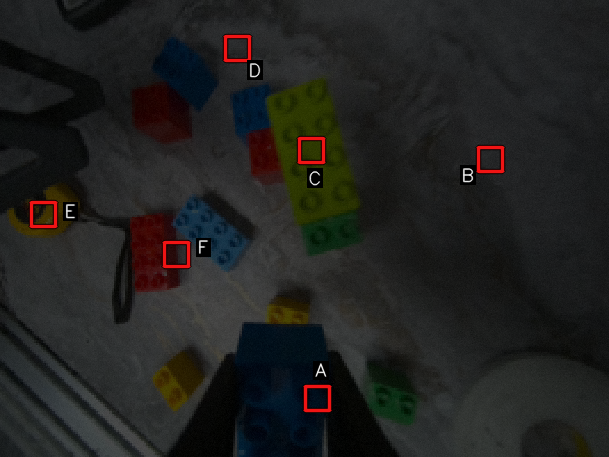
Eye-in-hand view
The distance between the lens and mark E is 22 cm.
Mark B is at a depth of 21 cm.
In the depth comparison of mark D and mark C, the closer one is mark C.
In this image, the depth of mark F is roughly 23 cm.
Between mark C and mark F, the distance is 17 cm.
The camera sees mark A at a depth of 8 cm.
